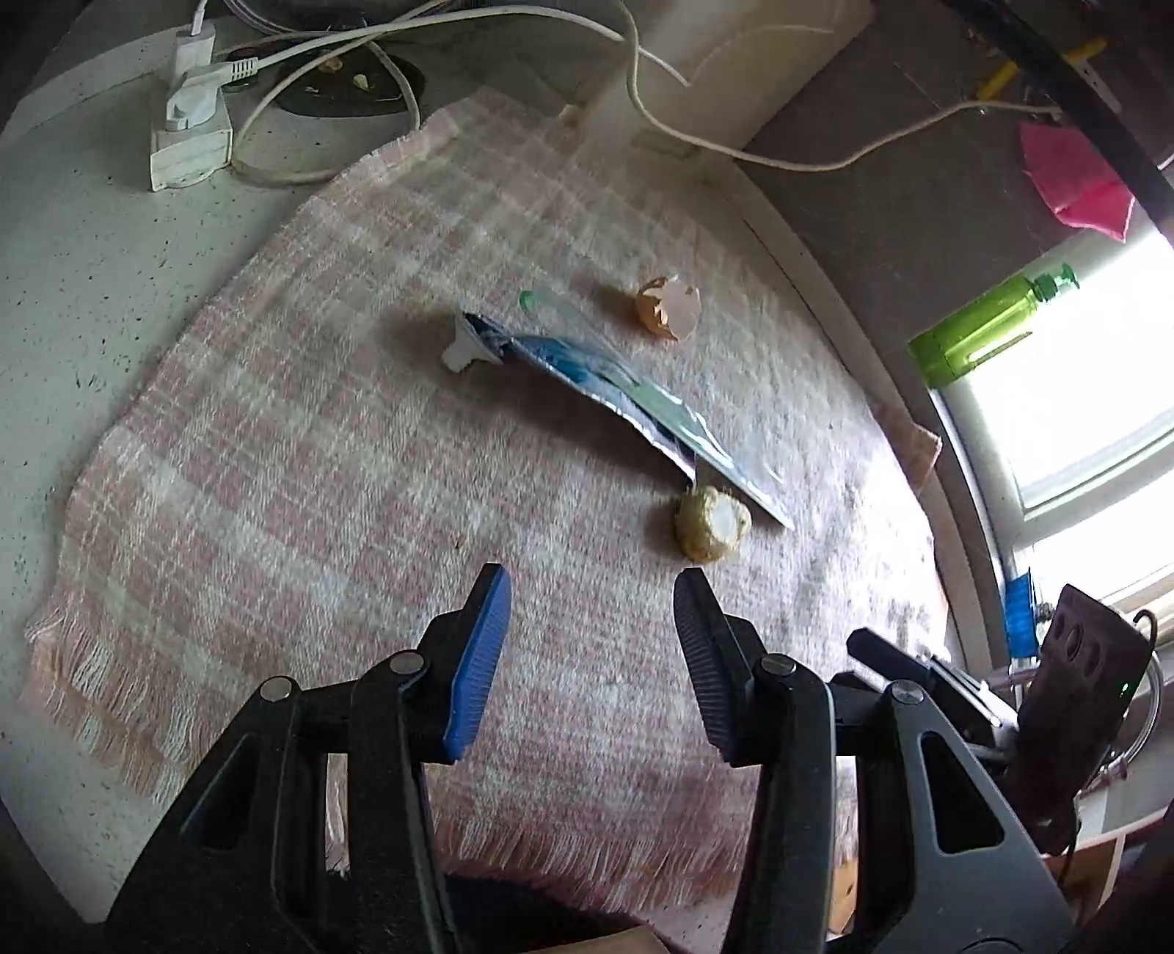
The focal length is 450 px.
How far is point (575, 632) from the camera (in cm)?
17.8
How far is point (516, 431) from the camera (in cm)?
19.9
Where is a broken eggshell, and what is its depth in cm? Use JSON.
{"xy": [668, 308], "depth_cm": 26.5}
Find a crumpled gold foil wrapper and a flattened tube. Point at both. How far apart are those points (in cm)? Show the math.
Crumpled gold foil wrapper: at (712, 525), depth ≈ 21.6 cm
Flattened tube: at (609, 389), depth ≈ 20.1 cm
Offset across the image ≈ 8.2 cm
Depth offset = 21.6 - 20.1 = 1.5 cm
Total distance = √(offset across the image² + depth offset²) = √(8.2² + 1.5²) = 8.3 cm
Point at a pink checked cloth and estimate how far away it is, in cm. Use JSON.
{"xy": [308, 411], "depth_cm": 14.9}
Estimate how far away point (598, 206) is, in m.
0.308
